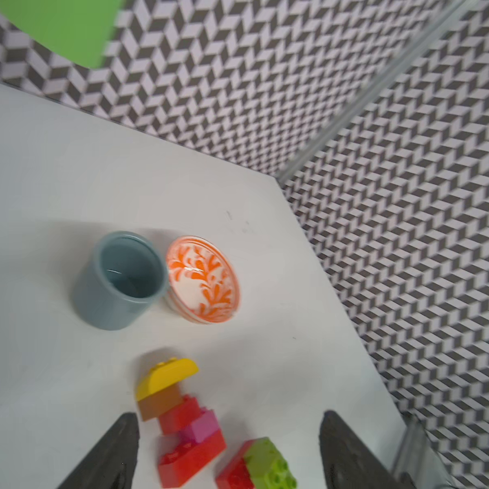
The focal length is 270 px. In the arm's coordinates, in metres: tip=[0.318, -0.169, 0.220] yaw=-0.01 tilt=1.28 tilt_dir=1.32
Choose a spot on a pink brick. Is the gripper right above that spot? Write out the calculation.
Pink brick: at (203, 426)
Spot straight below the gripper: (57, 477)
Gap right in the picture: about 0.121 m
Gap up in the picture: about 0.045 m
Picture right, in the arm's axes = (cos(yaw), sin(yaw)) = (cos(-0.01), sin(-0.01)) = (1.000, -0.010)
Picture up, in the arm's axes = (-sin(yaw), cos(yaw)) = (0.010, 1.000)
Move = gap right * picture right + gap up * picture up = 0.121 * (1.000, -0.010) + 0.045 * (0.010, 1.000) = (0.121, 0.044) m
Goal = tip + move = (0.318, -0.169) + (0.121, 0.044) = (0.439, -0.125) m
Length of the move = sqrt(0.121^2 + 0.044^2) = 0.129 m
Lined up (within 0.02 m)? 0.129 >= 0.02, so no
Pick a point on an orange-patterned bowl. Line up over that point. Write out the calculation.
Orange-patterned bowl: at (203, 292)
Spot straight below the gripper: (57, 477)
Gap right in the picture: about 0.122 m
Gap up in the picture: about 0.207 m
Picture right, in the arm's axes = (cos(yaw), sin(yaw)) = (cos(-0.01), sin(-0.01)) = (1.000, -0.010)
Picture up, in the arm's axes = (-sin(yaw), cos(yaw)) = (0.010, 1.000)
Move = gap right * picture right + gap up * picture up = 0.122 * (1.000, -0.010) + 0.207 * (0.010, 1.000) = (0.124, 0.206) m
Goal = tip + move = (0.318, -0.169) + (0.124, 0.206) = (0.442, 0.037) m
Length of the move = sqrt(0.124^2 + 0.206^2) = 0.240 m
Already lined up (within 0.02 m)? 0.240 >= 0.02, so no
